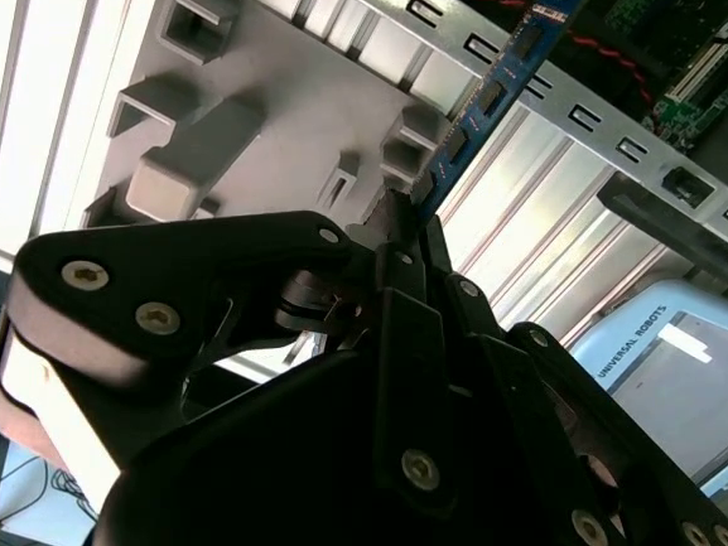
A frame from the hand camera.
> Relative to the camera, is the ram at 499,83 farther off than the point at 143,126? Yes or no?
No.
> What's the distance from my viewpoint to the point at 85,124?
Roughly 0.357 m.
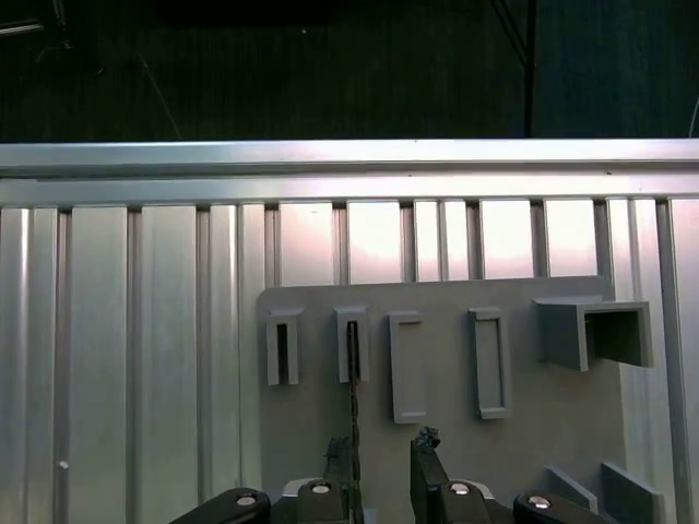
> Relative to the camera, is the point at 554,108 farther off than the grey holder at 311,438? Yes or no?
Yes.
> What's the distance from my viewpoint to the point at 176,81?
Roughly 1.046 m.
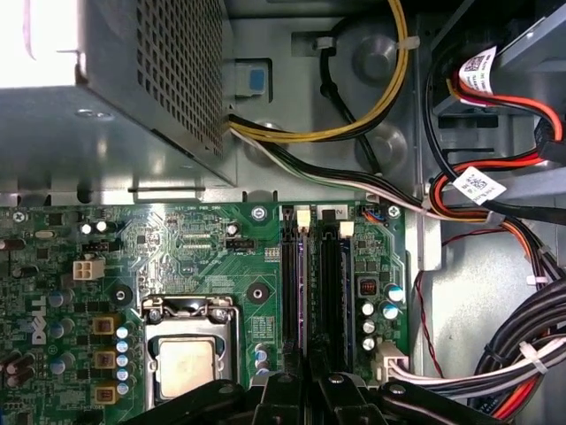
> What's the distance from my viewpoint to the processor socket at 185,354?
Roughly 0.184 m.
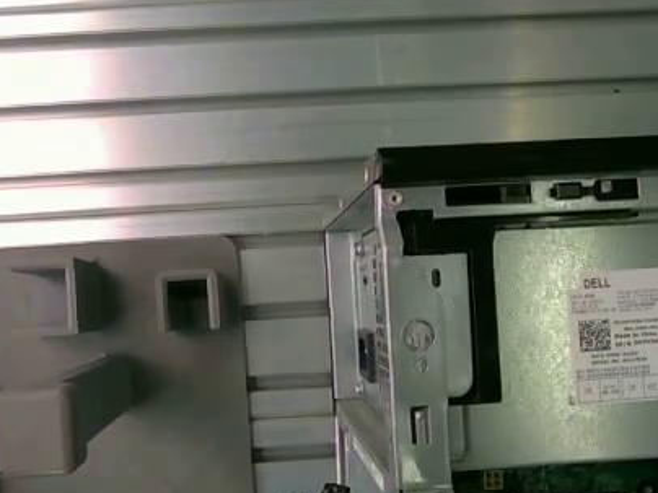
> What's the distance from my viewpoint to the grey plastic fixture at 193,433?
Roughly 0.343 m.
